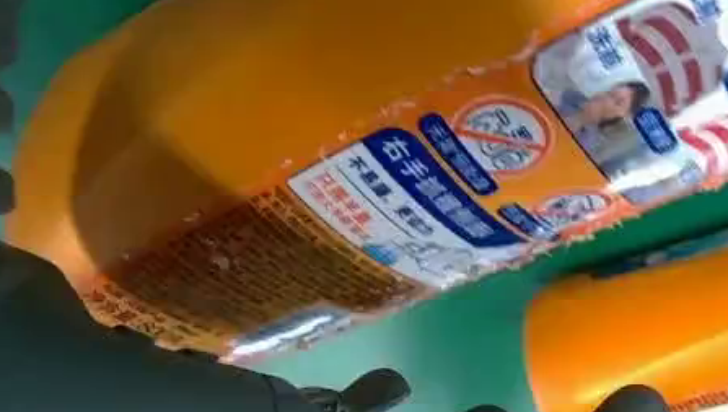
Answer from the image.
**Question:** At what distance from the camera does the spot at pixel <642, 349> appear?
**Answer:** roughly 10.1 in

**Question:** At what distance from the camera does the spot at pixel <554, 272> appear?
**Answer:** roughly 11.4 in

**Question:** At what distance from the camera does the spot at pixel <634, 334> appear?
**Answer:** roughly 10.2 in

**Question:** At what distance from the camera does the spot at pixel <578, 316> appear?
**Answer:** roughly 10.8 in

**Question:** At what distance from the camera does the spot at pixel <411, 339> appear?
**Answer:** roughly 14.1 in

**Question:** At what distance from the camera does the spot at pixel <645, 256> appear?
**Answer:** roughly 10.6 in

